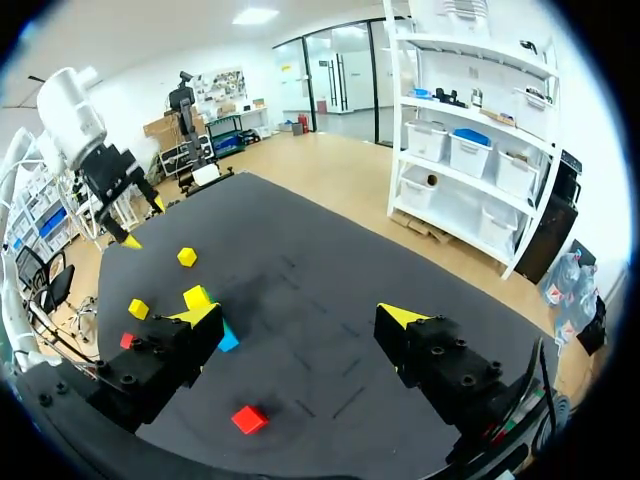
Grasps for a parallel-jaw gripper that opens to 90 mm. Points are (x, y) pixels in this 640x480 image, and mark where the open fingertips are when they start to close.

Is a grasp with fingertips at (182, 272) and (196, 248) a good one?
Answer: Yes

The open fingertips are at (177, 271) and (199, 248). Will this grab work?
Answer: Yes

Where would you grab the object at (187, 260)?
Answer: [[179, 267], [199, 253]]

